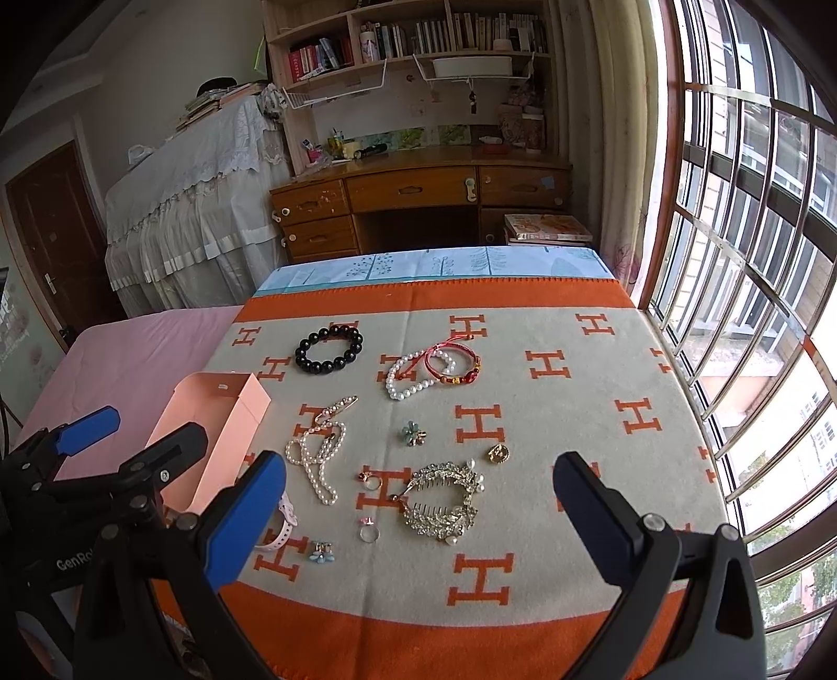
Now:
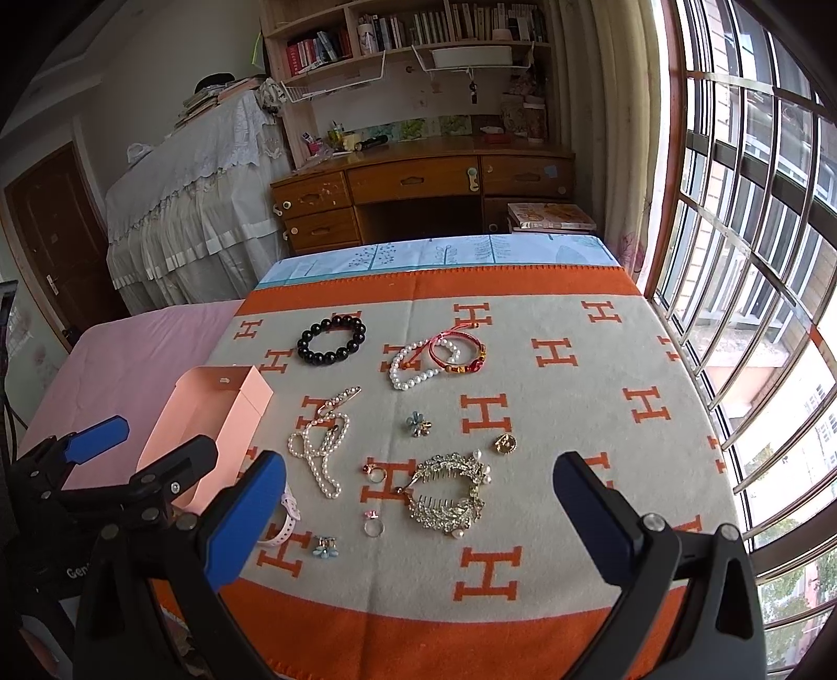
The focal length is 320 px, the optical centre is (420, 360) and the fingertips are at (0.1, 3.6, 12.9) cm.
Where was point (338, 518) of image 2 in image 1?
[335, 524]
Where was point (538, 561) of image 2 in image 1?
[529, 566]
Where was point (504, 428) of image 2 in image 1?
[497, 438]
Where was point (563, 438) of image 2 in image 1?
[554, 447]
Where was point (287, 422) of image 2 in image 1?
[285, 430]
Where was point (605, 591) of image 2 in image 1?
[596, 596]
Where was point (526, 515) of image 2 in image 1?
[517, 522]
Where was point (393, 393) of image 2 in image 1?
[389, 402]
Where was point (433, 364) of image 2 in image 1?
[429, 375]
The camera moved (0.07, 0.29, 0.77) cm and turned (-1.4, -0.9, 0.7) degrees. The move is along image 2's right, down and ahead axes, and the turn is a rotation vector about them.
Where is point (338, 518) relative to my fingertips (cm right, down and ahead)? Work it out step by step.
Match in image 1: (335, 524)
Lens distortion: too large to triangulate
Depth by eye ~ 24.6 cm
Right of the camera ~ -7.0 cm
Down from the camera ~ 13.6 cm
Offset = (right, down, depth) - fingertips = (-7.0, 13.6, 24.6) - (0.1, 3.6, 12.9) = (-7.1, 10.0, 11.7) cm
Between the fingers? no
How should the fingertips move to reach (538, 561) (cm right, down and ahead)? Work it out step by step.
Match in image 1: (529, 566)
Lens distortion: too large to triangulate
Depth by eye ~ 19.7 cm
Right of the camera ~ 9.0 cm
Down from the camera ~ 15.3 cm
Offset = (right, down, depth) - fingertips = (9.0, 15.3, 19.7) - (0.1, 3.6, 12.9) = (8.9, 11.7, 6.8) cm
Between the fingers? no
